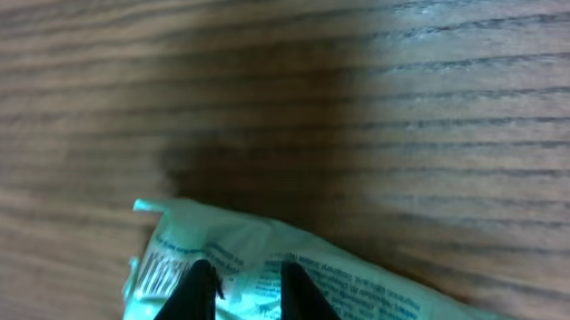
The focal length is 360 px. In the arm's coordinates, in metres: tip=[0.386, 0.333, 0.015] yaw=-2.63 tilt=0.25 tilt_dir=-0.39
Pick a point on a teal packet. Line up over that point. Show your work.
Teal packet: pixel (399, 316)
Where the gripper would land: (257, 280)
Offset right in the picture ≈ 0.038 m
Offset up in the picture ≈ -0.011 m
Picture right, in the arm's axes = (cos(yaw), sin(yaw)) = (cos(-2.63), sin(-2.63)) = (-0.872, -0.490)
Picture up, in the arm's axes = (-sin(yaw), cos(yaw)) = (0.490, -0.872)
Move = offset right × picture right + offset up × picture up = 0.038 × (-0.872, -0.490) + (-0.011) × (0.490, -0.872) = (-0.039, -0.009) m
Target = tip + move = (0.386, 0.333) + (-0.039, -0.009) = (0.347, 0.324) m
Distance to move = √((-0.039)² + (-0.009)²) = 0.040 m
Lined up to begin with (within 0.02 m)? 0.040 ≥ 0.02, so no
